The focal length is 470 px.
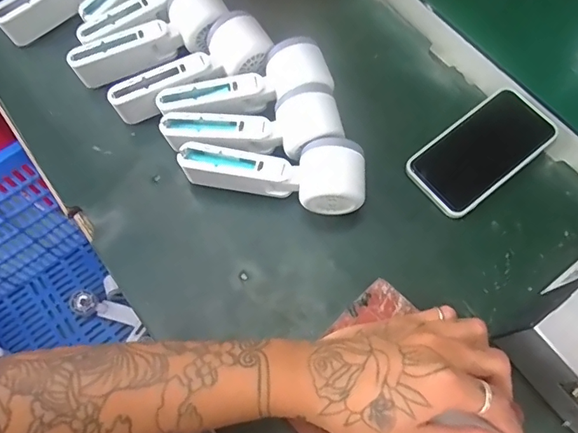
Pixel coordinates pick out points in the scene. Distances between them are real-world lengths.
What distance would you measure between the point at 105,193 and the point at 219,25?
0.200 meters

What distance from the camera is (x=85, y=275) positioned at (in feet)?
3.934

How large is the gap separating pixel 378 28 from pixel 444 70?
88mm

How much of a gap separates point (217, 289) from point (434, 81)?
312 mm

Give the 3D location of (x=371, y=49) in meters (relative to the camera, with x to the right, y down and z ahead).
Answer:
(0.090, -0.185, 0.520)

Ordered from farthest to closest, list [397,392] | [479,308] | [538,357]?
1. [479,308]
2. [538,357]
3. [397,392]

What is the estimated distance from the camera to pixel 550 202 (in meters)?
0.447

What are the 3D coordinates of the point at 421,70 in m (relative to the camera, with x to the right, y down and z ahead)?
(0.142, -0.157, 0.505)

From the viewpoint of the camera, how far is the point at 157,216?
1.456 ft

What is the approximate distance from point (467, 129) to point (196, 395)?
0.353 meters

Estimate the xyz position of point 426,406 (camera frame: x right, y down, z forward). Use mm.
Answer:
(83, 115, 286)

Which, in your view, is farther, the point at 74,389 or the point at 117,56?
the point at 117,56

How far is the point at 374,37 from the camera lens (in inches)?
20.69

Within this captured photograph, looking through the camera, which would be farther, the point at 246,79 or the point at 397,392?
the point at 246,79

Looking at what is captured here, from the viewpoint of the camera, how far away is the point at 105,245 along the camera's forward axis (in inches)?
17.14

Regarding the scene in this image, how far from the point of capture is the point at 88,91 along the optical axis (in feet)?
1.606

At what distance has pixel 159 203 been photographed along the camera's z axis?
452 mm

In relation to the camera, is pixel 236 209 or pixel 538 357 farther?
pixel 236 209

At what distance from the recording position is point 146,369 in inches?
12.27

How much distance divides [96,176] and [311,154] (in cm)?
21.3

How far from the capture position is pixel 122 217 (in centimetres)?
45.1

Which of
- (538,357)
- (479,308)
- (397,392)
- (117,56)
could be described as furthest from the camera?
(117,56)

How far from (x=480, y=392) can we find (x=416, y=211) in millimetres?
190
